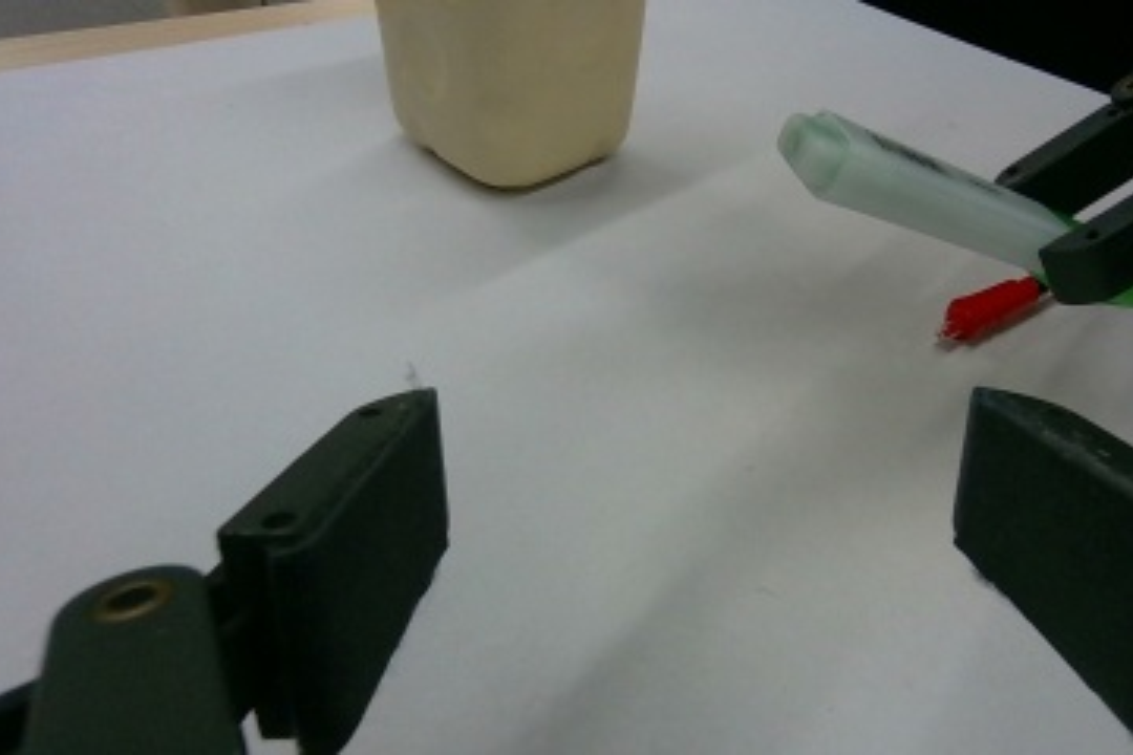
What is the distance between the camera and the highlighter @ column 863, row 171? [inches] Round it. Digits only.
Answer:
6
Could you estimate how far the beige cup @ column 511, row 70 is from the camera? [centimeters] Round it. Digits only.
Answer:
24
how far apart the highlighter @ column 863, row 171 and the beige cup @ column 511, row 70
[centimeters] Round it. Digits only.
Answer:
14
